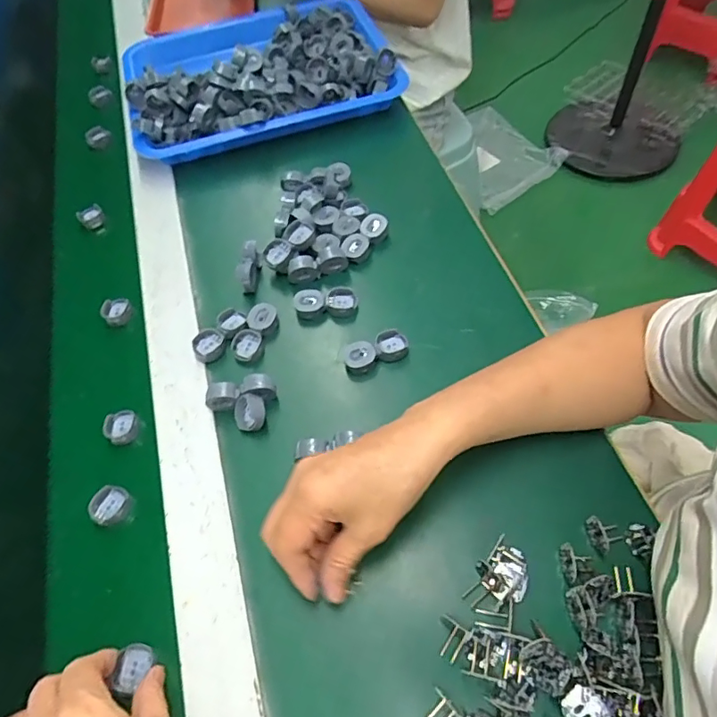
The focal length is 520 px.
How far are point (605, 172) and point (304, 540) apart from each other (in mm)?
1565

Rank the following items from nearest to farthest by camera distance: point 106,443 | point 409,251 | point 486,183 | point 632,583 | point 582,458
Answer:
point 632,583, point 582,458, point 106,443, point 409,251, point 486,183

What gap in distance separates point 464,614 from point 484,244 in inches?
13.20

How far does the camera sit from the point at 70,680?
29.6cm

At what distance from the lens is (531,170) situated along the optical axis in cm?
151.3

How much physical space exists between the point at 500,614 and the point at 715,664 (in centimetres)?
12.2

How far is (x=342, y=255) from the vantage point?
0.498 metres

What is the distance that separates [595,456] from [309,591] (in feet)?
0.760

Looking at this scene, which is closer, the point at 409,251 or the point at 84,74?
the point at 409,251

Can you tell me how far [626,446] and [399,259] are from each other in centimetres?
30.1

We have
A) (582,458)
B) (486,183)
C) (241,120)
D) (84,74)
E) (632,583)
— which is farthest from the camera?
(486,183)

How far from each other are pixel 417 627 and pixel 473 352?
0.736 feet

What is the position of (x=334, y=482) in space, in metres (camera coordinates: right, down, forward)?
(-0.014, 0.075, 0.315)

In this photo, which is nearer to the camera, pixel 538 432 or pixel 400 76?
pixel 538 432

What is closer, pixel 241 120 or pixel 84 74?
pixel 241 120

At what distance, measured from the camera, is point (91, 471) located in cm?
43.2

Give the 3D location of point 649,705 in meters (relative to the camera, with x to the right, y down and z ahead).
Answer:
(0.170, 0.203, 0.304)

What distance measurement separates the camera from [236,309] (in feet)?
1.611

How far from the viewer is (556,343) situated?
0.373 metres

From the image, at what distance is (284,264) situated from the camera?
496 millimetres

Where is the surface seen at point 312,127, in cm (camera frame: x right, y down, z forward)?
(-5.3, -26.5, 59.6)

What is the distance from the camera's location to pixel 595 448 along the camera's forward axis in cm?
39.7

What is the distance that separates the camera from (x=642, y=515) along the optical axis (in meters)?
0.373
